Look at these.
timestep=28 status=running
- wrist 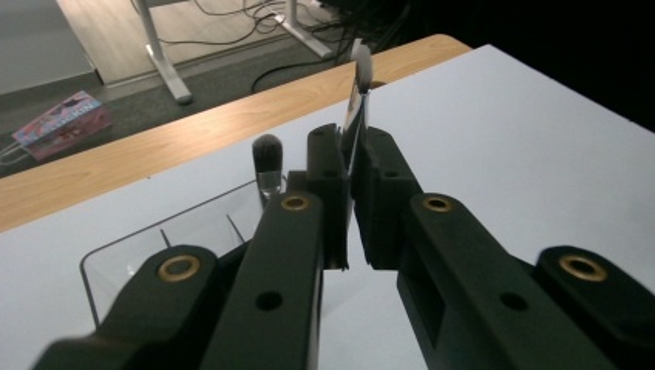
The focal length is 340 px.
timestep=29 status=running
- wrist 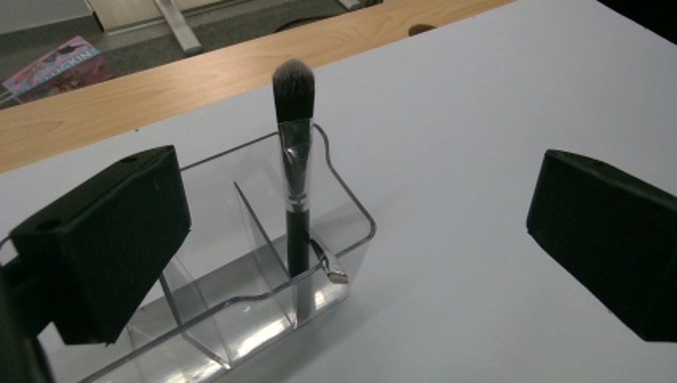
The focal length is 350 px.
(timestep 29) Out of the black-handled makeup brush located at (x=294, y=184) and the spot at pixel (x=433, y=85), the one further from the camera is the spot at pixel (x=433, y=85).
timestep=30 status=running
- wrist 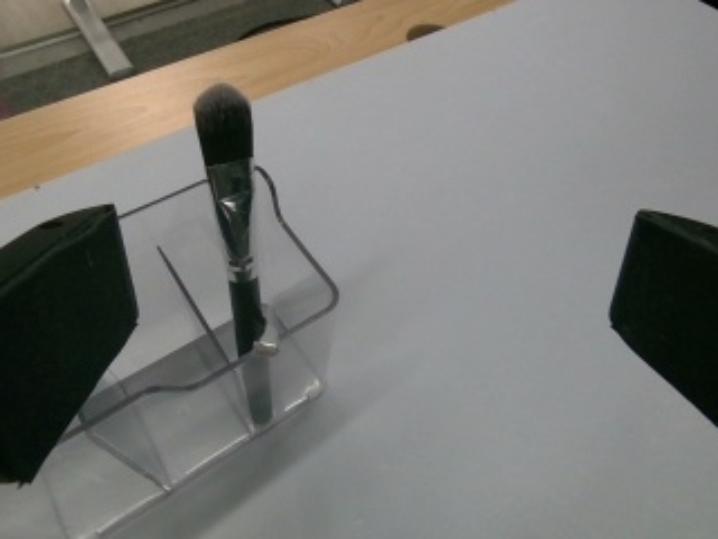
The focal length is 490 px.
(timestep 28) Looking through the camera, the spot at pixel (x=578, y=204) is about 373 millimeters away.
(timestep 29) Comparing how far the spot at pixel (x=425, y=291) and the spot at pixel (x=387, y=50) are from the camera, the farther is the spot at pixel (x=387, y=50).
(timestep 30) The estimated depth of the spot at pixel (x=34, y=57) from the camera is 1345 millimeters.
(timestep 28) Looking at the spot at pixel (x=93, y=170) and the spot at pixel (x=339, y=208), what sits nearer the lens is the spot at pixel (x=339, y=208).
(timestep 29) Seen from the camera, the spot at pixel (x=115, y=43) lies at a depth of 1328 millimeters.
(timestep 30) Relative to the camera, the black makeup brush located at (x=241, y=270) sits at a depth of 181 millimeters.
